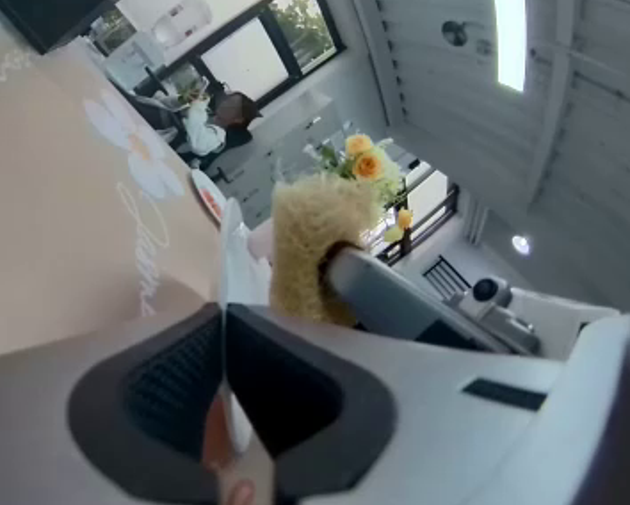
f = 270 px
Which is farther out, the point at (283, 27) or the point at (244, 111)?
The point at (283, 27).

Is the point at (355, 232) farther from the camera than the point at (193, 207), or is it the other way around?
The point at (193, 207).

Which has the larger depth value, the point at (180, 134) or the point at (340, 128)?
The point at (340, 128).

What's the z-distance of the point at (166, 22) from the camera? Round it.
1.19 m.

